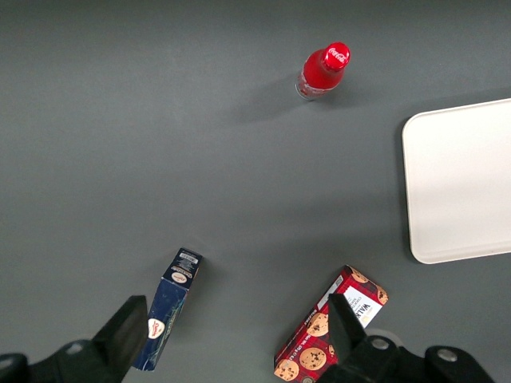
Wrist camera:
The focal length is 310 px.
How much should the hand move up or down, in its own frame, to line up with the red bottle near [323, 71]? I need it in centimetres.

Up 16 centimetres

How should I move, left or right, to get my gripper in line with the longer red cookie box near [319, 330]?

Right

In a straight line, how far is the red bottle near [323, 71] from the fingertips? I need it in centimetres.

28 centimetres

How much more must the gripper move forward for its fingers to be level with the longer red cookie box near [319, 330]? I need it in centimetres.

34 centimetres

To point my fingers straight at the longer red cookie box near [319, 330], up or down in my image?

Down

